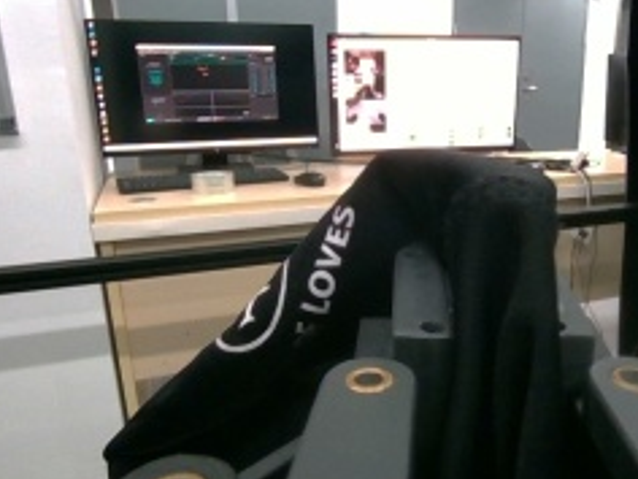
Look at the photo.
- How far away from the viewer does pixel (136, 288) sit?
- 142cm
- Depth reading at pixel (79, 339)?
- 139cm
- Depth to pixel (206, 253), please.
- 112cm
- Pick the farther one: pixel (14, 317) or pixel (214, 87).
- pixel (214, 87)
